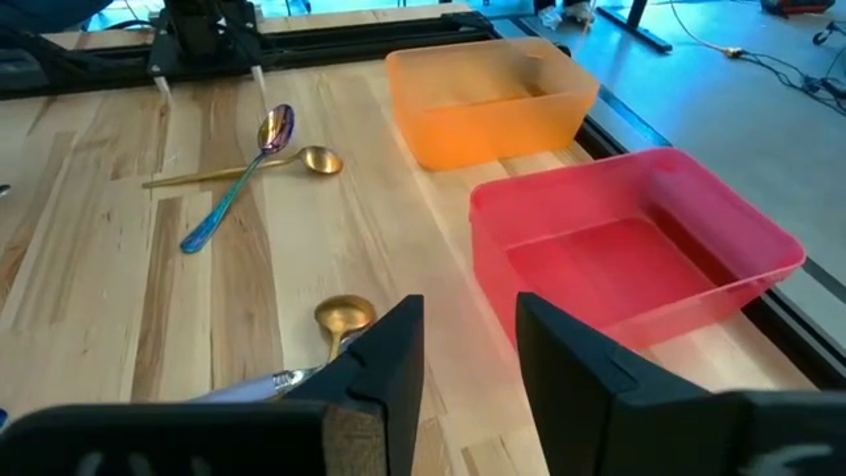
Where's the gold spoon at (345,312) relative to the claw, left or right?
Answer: left
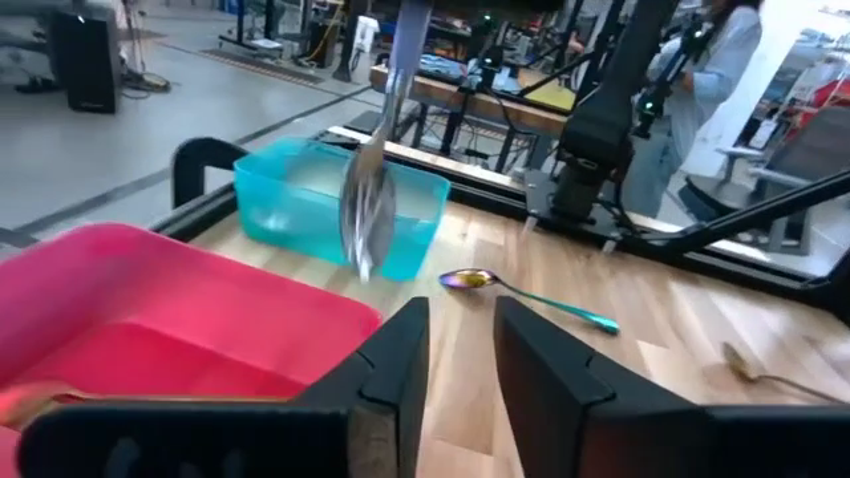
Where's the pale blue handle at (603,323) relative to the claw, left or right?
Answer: right
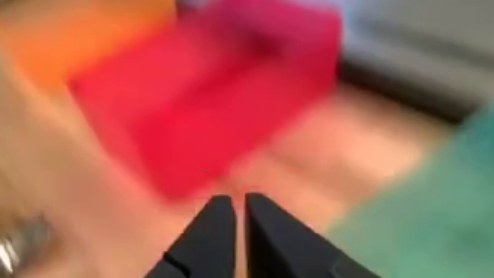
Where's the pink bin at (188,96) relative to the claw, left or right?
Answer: left
